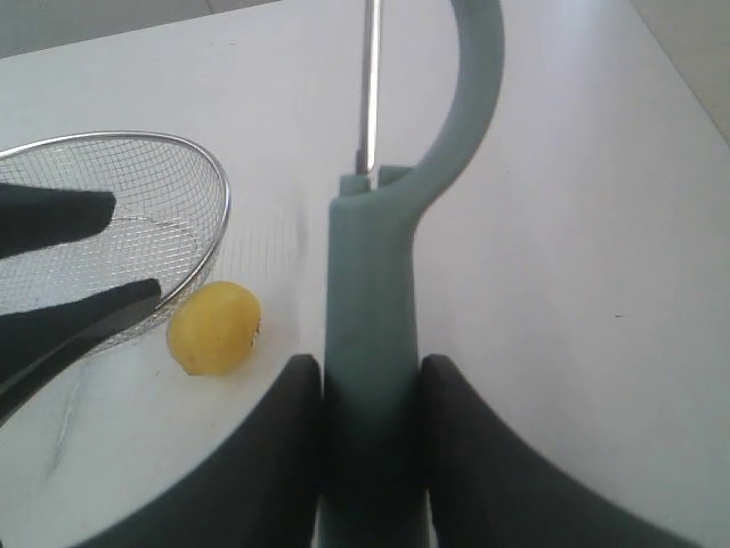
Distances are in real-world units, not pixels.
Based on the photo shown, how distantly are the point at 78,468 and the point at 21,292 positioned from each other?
182mm

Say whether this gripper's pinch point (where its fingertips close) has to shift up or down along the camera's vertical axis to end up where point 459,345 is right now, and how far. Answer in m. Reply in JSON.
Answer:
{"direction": "down", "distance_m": 0.030}

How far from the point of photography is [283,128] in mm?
556

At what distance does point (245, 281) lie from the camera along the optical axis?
0.449 meters

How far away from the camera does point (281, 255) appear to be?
1.504 feet

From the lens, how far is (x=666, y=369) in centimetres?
35.1

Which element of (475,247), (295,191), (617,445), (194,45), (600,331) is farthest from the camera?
(194,45)

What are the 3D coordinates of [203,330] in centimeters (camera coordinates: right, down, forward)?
(-10.7, 5.3, 37.7)

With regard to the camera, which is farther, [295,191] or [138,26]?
[138,26]

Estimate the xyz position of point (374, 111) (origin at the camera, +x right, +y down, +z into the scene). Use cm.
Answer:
(1.1, -13.4, 53.8)

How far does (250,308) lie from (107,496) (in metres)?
0.147

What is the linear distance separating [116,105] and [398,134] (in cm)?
33.1

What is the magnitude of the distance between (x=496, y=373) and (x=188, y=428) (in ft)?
0.685

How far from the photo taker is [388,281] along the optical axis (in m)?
0.110

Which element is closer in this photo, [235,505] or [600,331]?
[235,505]

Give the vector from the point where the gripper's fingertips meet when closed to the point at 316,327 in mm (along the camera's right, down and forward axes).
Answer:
(-36, 22, 293)

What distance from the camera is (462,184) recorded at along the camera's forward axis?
470 mm

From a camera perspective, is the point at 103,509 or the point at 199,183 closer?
the point at 103,509

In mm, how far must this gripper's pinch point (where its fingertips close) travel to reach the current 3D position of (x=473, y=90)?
72

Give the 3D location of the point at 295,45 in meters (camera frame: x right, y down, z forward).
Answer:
(-0.077, -0.235, 0.644)

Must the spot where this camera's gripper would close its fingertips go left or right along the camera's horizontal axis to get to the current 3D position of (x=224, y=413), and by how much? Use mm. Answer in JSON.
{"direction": "left", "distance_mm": 96}

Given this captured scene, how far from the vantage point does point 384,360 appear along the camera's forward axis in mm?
104

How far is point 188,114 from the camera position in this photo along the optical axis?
59.8cm

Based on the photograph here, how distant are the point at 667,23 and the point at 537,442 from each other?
446 millimetres

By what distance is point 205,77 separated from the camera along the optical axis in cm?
63.6

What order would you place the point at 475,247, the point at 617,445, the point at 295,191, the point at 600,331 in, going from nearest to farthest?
the point at 617,445 → the point at 600,331 → the point at 475,247 → the point at 295,191

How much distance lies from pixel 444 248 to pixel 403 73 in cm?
22.8
